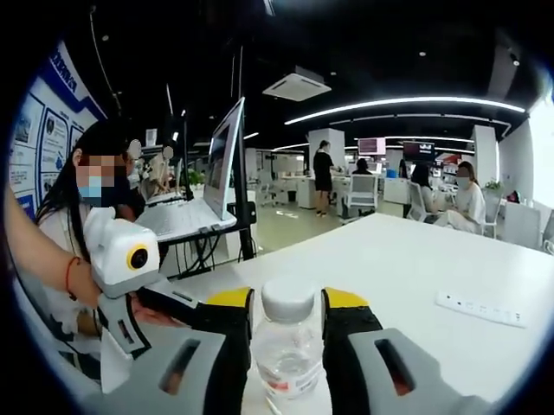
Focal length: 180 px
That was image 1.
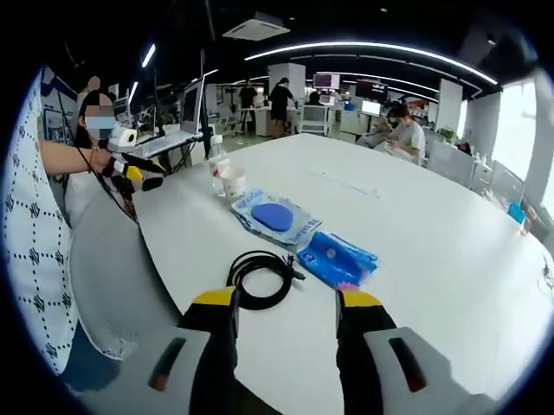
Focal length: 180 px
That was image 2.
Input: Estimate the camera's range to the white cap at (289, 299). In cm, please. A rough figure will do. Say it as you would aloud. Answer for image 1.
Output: ten centimetres
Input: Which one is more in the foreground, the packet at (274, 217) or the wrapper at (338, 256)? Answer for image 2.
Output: the wrapper
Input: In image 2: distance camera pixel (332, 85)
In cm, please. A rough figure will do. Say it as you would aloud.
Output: two hundred eighty-eight centimetres
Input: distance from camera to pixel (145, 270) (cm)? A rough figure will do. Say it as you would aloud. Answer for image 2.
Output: twenty-eight centimetres
